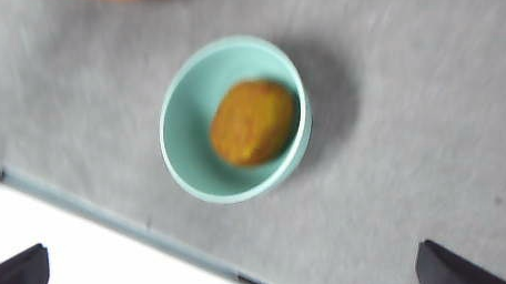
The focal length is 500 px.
[request] open gripper how much for the yellowish fruit in millimeters?
[reply] 58
[request] What depth would a depth sensor at the camera report for the yellowish fruit in millimeters?
[reply] 359
[request] Please compute the straight-line distance between the bowl at pixel (185,156) and the yellowish fruit at pixel (253,122). I need it in millimeters.
[reply] 63
